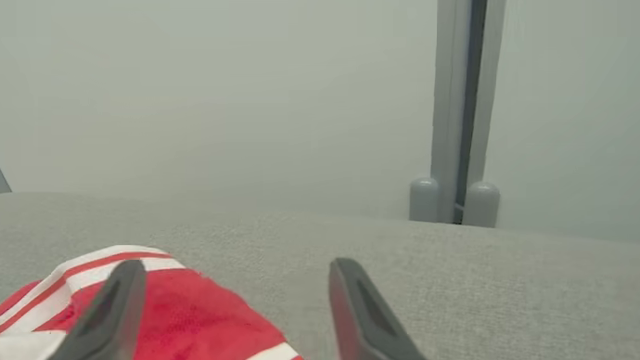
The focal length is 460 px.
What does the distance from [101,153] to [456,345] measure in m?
0.791

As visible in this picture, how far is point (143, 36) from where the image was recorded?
27.33 inches

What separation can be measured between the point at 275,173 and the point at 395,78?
0.232m

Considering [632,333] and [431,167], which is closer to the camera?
[632,333]

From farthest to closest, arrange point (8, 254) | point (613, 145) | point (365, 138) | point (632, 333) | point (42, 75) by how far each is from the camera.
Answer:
1. point (42, 75)
2. point (365, 138)
3. point (613, 145)
4. point (8, 254)
5. point (632, 333)

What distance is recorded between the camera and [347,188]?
2.341ft

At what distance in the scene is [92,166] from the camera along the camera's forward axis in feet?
2.843

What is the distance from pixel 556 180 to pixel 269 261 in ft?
1.438

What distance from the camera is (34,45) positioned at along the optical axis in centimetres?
76.5

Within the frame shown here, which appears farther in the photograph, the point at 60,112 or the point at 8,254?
the point at 60,112

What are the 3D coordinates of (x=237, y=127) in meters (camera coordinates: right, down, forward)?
(-0.129, -0.082, 0.719)

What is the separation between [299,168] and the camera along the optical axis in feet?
2.366

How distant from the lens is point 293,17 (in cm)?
61.6

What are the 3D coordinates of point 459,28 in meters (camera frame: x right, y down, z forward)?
(0.152, -0.169, 0.576)

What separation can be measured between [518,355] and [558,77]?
1.371 ft

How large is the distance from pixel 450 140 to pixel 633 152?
189 millimetres

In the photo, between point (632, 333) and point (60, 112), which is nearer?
point (632, 333)

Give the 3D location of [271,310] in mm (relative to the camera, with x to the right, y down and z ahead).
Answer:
(-29, 77, 266)

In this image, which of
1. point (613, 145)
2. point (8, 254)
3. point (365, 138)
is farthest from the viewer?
point (365, 138)

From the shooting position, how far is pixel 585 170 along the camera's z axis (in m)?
0.603

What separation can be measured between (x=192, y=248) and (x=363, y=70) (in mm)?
371

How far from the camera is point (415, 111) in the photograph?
0.630 metres

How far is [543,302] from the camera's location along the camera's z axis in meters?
0.269
